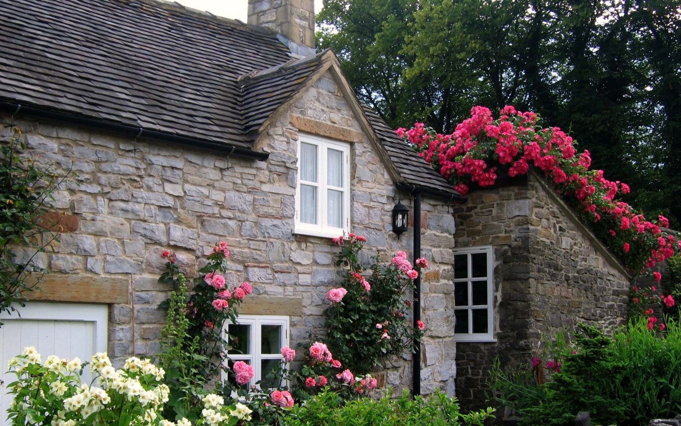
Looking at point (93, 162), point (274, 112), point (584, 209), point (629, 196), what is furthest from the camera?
point (629, 196)

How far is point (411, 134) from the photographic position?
1402 centimetres

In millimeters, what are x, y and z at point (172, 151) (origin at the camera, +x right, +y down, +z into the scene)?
(-1847, -671, 8922)

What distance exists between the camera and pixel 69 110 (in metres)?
8.06

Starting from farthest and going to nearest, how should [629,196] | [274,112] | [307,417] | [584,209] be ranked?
1. [629,196]
2. [584,209]
3. [274,112]
4. [307,417]

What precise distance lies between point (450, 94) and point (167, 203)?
19.2 m

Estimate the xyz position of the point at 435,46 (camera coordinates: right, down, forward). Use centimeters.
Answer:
(281, -488, 2388)

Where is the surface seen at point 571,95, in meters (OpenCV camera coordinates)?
(6.65, -3.36, 23.33)

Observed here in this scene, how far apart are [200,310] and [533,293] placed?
5493 mm

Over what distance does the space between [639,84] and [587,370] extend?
1634cm

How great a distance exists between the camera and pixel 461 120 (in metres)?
27.1

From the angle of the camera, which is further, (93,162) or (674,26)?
(674,26)

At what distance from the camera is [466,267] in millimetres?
12852

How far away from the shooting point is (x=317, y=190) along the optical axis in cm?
1040

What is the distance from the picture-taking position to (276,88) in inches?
418

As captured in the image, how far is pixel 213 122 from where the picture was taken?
973cm

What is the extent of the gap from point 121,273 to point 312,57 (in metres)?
4.11

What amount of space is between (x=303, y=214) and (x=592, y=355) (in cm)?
383

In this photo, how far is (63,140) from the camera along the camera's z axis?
319 inches

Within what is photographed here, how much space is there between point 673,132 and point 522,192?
11.3 meters

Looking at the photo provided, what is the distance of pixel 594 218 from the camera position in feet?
44.5

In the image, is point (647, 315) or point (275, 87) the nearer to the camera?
point (275, 87)

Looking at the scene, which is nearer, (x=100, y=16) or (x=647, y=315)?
(x=100, y=16)
